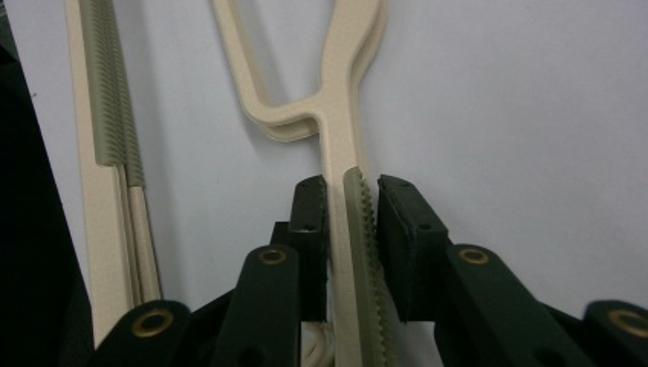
* **depth difference (point (205, 181) farther than point (165, 309)):** 61 mm
* **depth order point (72, 58) vs point (395, 349) - farther:** point (72, 58)
* **point (205, 181)–point (395, 349) distance:** 82 mm
* **depth to point (109, 123):** 120 mm
* **estimated 3D distance, point (109, 123) to point (72, 58):** 35 mm
* **range to point (314, 110):** 97 mm
* **distance from camera to point (164, 194):** 118 mm
* **estimated 3D distance, point (164, 194) to point (165, 309):** 70 mm
